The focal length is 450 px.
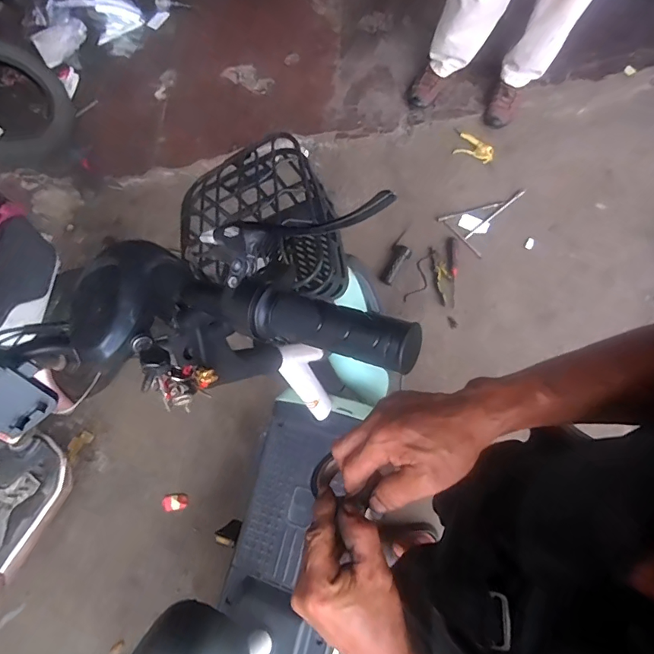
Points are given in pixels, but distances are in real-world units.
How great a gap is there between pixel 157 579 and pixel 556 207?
1619 mm

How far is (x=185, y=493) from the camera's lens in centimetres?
131.3

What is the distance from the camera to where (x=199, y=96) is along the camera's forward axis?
1575 mm

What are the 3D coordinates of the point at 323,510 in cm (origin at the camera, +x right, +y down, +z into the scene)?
(-0.3, 14.6, 36.1)

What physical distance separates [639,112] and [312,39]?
1121mm

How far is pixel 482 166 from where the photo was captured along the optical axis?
146.5 centimetres

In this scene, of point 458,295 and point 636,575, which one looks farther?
point 458,295

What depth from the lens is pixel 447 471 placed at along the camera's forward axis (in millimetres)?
341

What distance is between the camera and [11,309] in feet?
2.717

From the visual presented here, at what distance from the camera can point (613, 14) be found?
1.512 m

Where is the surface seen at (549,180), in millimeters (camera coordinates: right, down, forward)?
(712, -468, 1450)

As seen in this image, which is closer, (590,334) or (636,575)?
(636,575)

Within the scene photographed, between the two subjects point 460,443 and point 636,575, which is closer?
point 636,575

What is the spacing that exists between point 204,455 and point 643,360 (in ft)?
4.025

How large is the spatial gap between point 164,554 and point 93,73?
1607 mm

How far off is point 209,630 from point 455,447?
2.795 feet

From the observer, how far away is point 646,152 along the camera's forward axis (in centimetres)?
144.5

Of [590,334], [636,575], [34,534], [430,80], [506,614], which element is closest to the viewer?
[636,575]

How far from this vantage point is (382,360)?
296 mm

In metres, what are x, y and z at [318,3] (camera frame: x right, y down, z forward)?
(-0.033, -1.206, 1.689)

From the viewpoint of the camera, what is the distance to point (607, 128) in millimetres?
1446

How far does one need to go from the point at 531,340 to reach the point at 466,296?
0.743ft

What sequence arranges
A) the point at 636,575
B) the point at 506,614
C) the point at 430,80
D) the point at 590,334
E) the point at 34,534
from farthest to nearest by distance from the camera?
the point at 430,80 → the point at 590,334 → the point at 34,534 → the point at 506,614 → the point at 636,575
